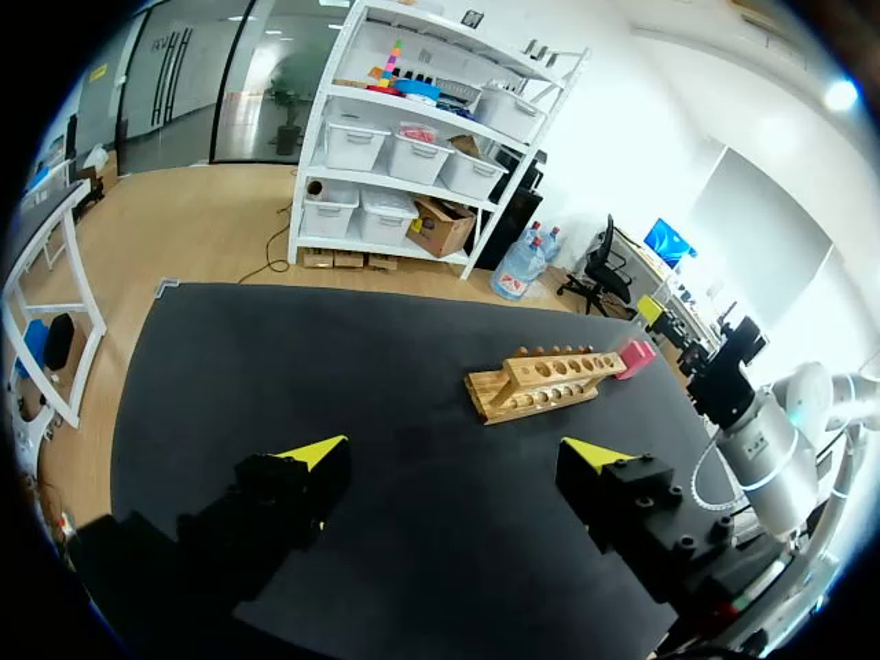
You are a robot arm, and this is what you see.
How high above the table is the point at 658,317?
200 mm

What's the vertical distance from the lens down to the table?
273 mm

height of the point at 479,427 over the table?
0 mm

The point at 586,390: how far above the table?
17 mm

